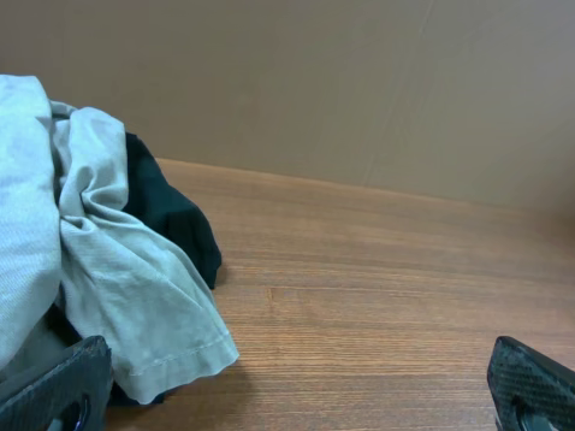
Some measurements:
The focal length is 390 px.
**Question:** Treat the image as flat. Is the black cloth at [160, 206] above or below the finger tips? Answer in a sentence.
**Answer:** In the image, the black cloth at [160, 206] is above the finger tips.

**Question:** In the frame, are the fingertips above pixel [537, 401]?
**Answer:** Yes.

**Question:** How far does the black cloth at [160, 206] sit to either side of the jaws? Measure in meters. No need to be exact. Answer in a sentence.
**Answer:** With respect to the gripper tips, the lateral displacement of the black cloth at [160, 206] is 0.12 m to the left.

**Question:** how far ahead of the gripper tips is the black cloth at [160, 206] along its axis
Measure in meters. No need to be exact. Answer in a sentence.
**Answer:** For the fingertips to be even with the black cloth at [160, 206], the arm must advance 0.23 m.

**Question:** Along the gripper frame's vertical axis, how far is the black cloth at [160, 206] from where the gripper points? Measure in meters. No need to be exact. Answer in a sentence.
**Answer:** In the gripper's own frame, the vertical correction needed to align with the black cloth at [160, 206] is 0.06 m down.

